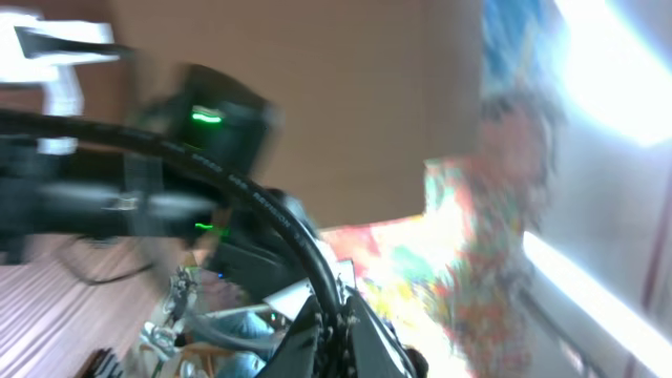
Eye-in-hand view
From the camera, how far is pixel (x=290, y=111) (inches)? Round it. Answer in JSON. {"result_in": 32}
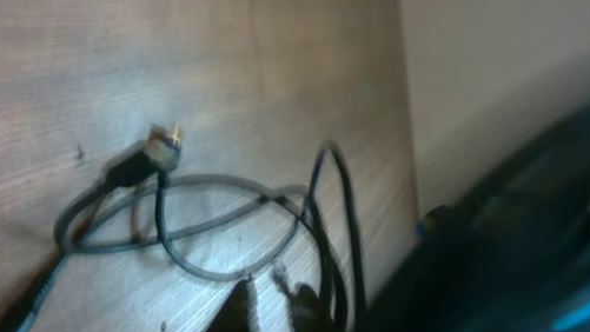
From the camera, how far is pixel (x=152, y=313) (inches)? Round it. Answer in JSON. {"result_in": 10}
